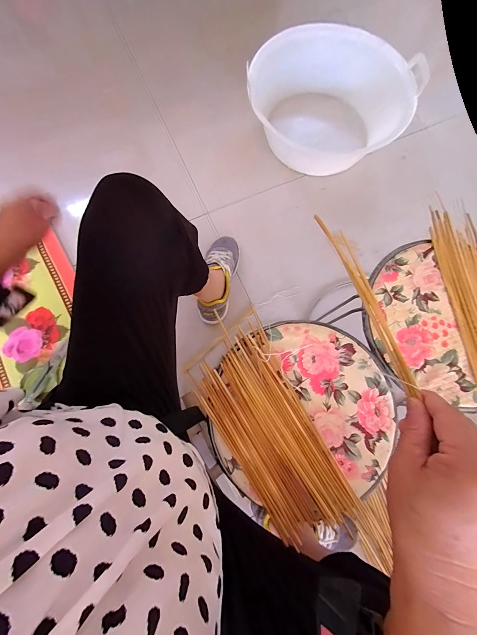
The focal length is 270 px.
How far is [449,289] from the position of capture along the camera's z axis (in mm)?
457

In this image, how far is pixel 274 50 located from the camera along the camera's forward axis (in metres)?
0.821

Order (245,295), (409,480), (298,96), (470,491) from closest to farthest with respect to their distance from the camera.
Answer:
(470,491) < (409,480) < (245,295) < (298,96)

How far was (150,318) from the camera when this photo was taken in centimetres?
43.3

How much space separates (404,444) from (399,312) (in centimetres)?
30.2

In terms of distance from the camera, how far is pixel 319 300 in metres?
0.773

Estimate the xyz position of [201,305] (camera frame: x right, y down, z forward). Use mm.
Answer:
(-95, -31, 692)

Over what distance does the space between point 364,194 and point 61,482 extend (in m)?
0.983

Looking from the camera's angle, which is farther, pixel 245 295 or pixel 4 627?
pixel 245 295

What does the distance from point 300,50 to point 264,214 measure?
533 millimetres

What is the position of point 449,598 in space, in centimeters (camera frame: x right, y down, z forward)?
(12.1, 16.2, 15.6)

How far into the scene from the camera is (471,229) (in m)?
0.482

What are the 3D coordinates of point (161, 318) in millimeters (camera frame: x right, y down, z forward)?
(-126, 1, 440)

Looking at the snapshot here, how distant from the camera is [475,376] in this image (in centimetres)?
42.7

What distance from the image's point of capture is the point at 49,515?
0.188 metres

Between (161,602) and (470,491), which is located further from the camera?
(161,602)

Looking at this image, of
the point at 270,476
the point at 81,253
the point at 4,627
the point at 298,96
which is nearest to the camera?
the point at 4,627

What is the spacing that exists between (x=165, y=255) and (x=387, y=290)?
1.203 ft

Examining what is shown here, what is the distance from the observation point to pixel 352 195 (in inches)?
33.61

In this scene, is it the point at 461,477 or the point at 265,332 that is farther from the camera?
the point at 265,332

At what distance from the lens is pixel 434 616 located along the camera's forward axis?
15.5 centimetres

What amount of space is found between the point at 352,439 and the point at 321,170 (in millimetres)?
793

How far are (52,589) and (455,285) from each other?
59.9cm
